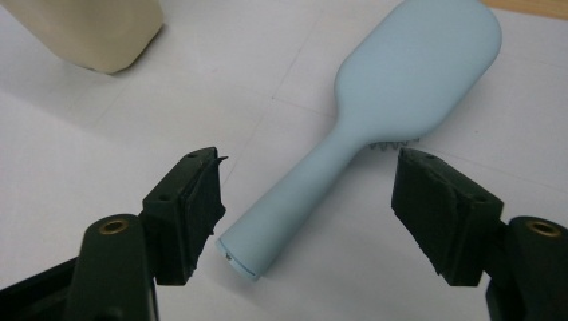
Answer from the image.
The true length of the brush handle at 251,244, not its pixel size, is 9.4 centimeters.
The brush handle at 251,244 is approximately 2.4 centimeters in width.
Along the camera's viewing axis, the light blue hairbrush at 409,72 is 17.0 centimeters out.
The distance between the lens and the brush handle at 251,244 is 14.5 centimeters.
